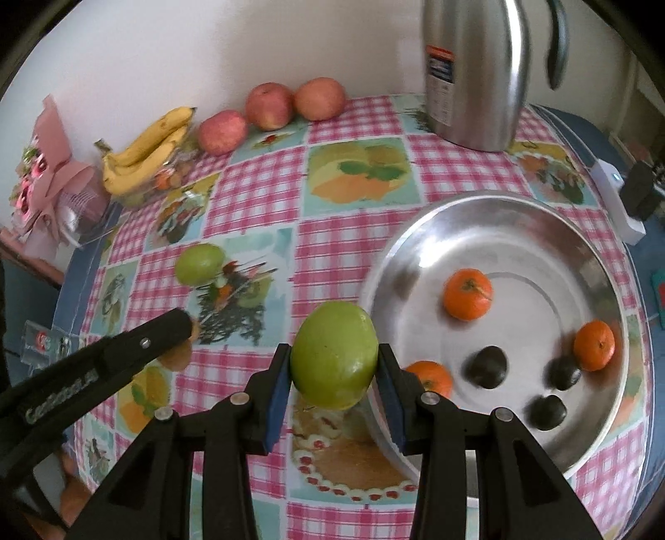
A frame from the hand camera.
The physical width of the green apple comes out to 3.7 centimeters.
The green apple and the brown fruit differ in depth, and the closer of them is the green apple.
